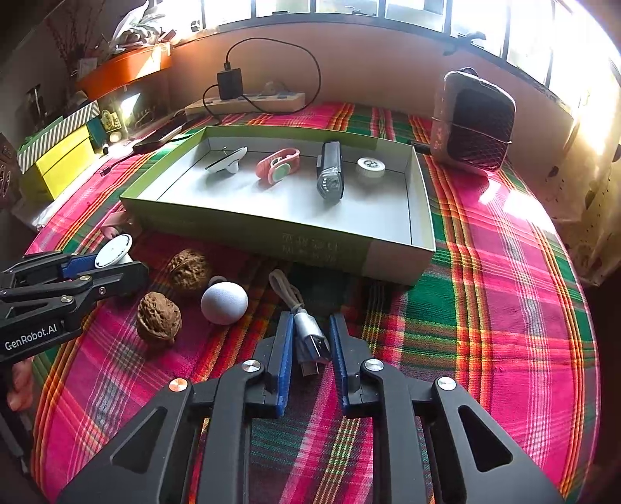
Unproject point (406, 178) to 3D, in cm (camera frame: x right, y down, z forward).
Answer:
(9.8, -8.1, 21.4)

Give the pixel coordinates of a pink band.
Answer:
(275, 164)

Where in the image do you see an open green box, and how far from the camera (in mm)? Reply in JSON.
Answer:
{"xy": [248, 237], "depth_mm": 146}

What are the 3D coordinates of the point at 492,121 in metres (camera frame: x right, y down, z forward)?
(0.220, -0.166, 0.185)

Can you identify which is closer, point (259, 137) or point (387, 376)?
point (387, 376)

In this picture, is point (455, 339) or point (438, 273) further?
point (438, 273)

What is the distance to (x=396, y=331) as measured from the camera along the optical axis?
0.13m

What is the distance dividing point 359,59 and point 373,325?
50.3 cm

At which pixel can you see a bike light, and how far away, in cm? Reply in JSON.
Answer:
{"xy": [330, 175], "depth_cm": 17.9}

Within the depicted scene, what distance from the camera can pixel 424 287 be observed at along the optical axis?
0.14 metres

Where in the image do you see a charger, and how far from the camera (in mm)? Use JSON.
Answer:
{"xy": [229, 85], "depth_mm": 366}

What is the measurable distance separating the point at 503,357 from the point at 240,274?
0.605 ft

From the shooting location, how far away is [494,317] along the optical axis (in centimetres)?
12.7

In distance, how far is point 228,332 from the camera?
0.410 feet

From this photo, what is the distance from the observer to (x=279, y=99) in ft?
1.18

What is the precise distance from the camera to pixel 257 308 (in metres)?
0.14

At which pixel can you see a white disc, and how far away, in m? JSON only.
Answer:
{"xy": [371, 167], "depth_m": 0.200}

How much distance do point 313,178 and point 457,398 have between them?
0.21 meters

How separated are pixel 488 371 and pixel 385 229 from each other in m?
0.13

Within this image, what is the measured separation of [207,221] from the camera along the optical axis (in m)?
0.15

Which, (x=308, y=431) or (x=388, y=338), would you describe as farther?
(x=388, y=338)

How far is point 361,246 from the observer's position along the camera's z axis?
0.13 m

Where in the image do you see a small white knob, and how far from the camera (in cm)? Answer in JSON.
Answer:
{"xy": [224, 302], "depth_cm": 11.4}
